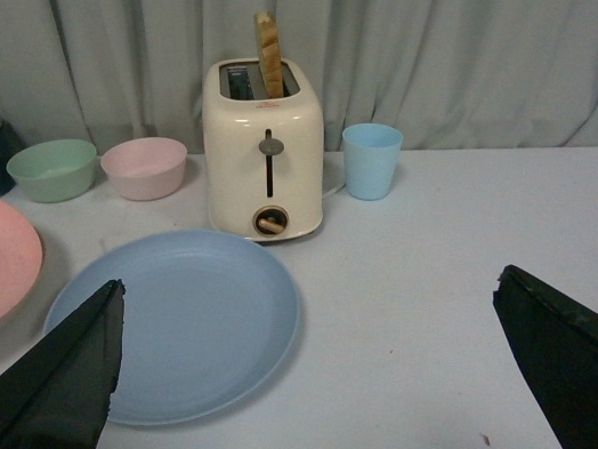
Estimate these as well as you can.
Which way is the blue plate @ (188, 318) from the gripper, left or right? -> Left.
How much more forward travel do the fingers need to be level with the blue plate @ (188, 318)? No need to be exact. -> ~231 mm.
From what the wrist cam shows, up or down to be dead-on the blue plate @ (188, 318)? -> Down.
